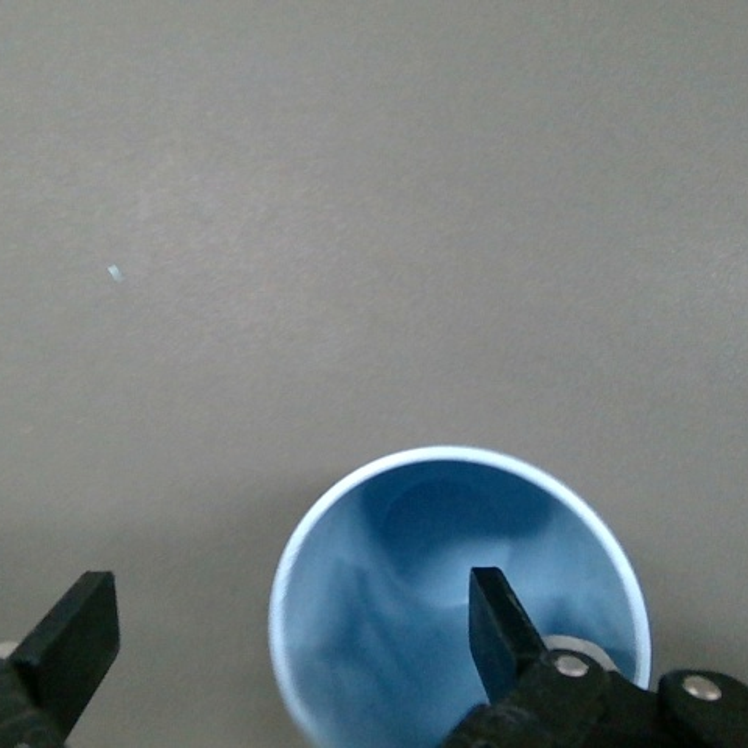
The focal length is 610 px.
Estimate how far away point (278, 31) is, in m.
0.258
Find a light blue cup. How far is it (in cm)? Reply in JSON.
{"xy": [376, 670], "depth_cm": 17.9}
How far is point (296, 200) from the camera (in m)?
0.251
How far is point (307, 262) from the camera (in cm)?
24.8
